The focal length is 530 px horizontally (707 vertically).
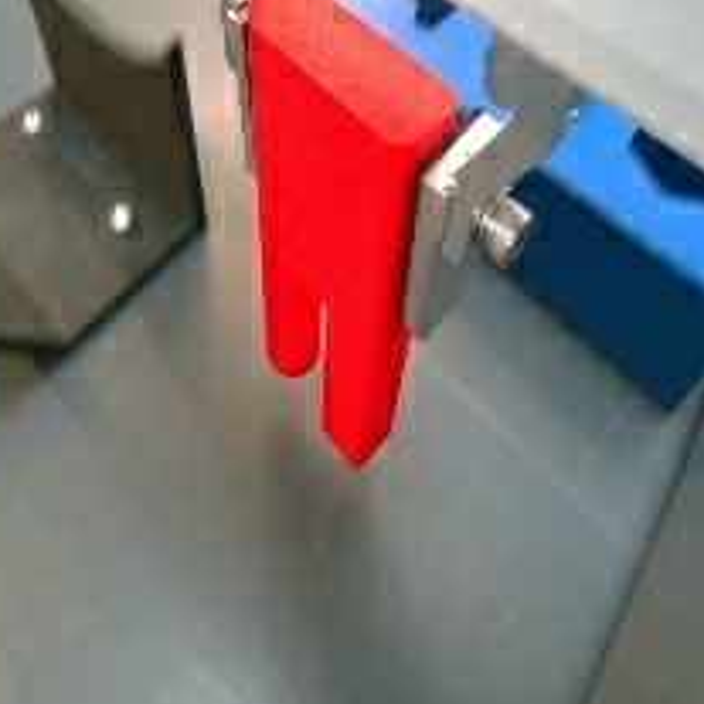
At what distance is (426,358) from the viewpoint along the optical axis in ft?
0.754

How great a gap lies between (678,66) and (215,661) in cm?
17.0

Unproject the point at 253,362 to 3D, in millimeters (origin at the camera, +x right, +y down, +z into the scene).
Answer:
(-42, 3, 222)

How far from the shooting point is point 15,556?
0.590ft

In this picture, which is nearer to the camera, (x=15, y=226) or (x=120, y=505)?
(x=120, y=505)

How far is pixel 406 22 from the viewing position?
0.251 m

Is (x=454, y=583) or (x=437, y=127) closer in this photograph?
(x=437, y=127)

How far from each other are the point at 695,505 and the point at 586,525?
0.036 metres

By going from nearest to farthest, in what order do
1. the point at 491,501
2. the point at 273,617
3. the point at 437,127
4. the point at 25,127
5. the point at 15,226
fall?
the point at 437,127
the point at 273,617
the point at 491,501
the point at 15,226
the point at 25,127

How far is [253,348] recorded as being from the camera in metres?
0.225

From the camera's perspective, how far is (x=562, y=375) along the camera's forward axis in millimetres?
232

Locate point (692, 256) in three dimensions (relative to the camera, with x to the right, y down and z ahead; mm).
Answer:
(124, -26, 197)

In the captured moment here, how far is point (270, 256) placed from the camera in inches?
6.14

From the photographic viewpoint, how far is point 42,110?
0.883ft

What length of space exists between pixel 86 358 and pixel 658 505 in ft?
0.759

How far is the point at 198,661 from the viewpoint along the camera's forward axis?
0.564 feet

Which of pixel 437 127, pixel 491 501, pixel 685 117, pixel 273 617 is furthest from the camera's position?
pixel 491 501

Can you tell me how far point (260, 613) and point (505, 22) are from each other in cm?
15.4

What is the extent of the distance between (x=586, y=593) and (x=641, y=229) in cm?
10.2

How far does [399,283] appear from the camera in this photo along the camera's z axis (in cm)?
12.4

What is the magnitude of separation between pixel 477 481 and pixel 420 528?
0.091ft

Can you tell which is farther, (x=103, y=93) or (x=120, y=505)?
(x=103, y=93)

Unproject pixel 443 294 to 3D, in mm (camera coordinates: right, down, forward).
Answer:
(21, -10, 122)
